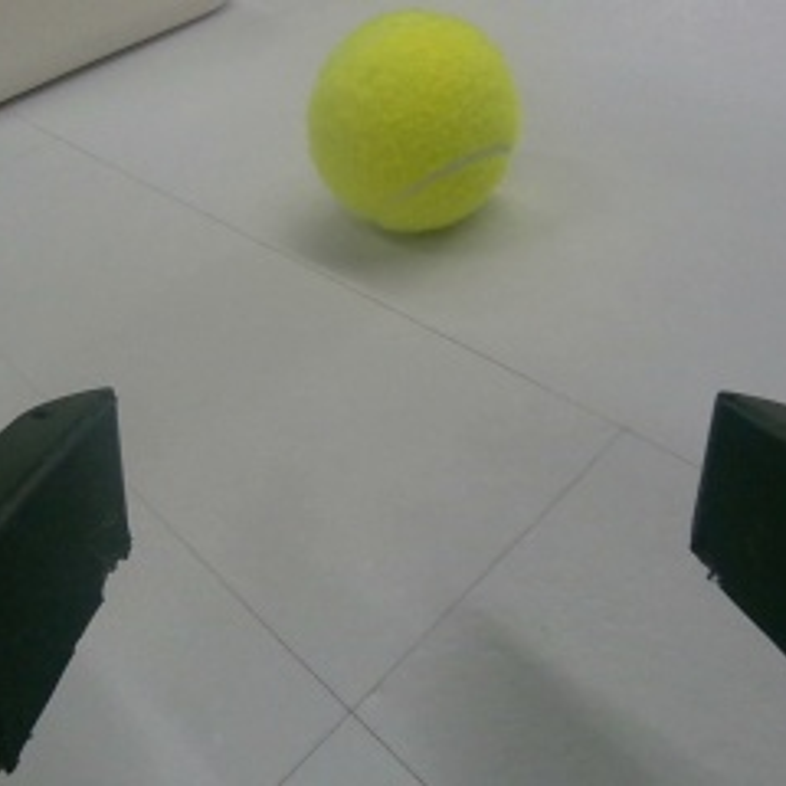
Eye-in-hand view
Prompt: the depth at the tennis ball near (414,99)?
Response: Maybe 19.9 centimeters.

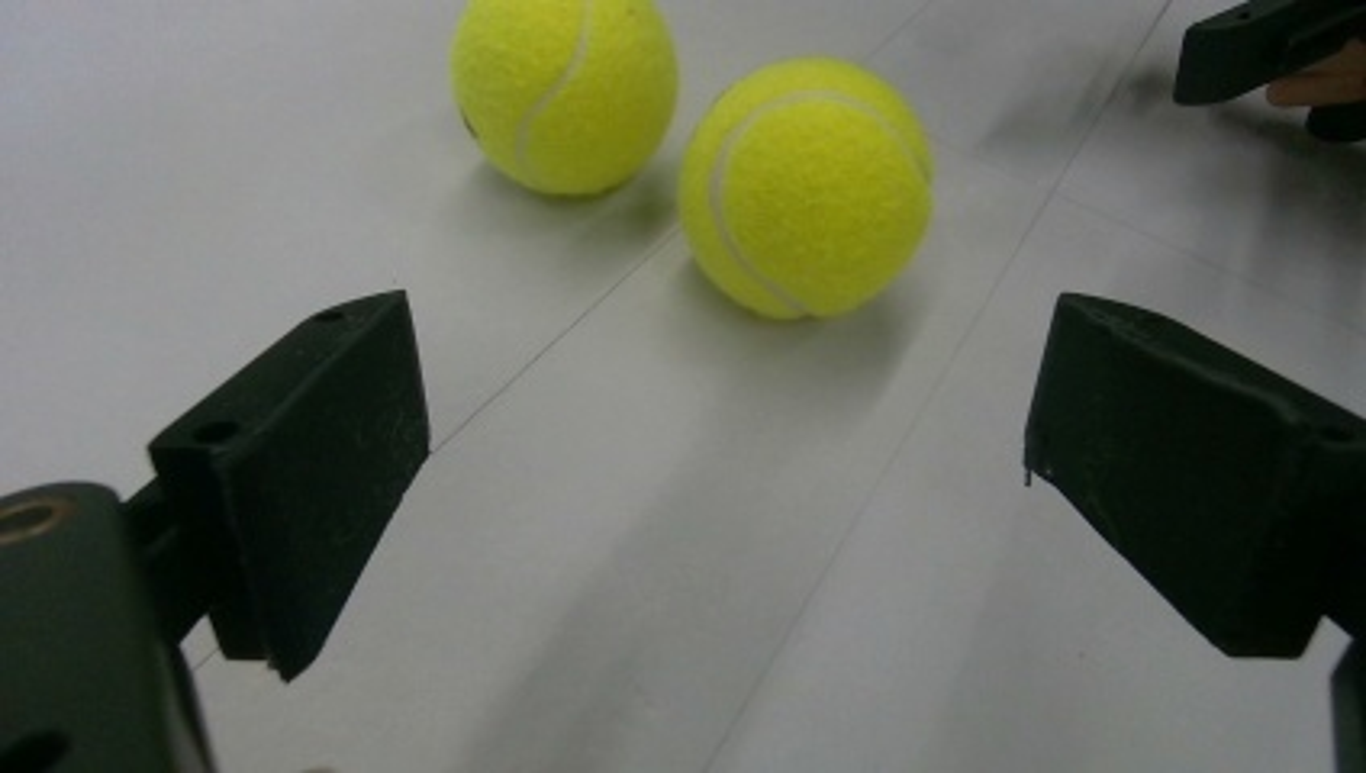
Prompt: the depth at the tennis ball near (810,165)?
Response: Maybe 15.7 centimeters.

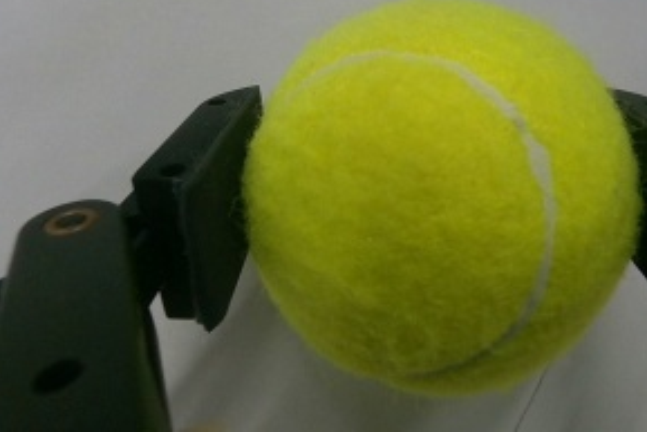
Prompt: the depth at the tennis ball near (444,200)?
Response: Maybe 5.3 centimeters.

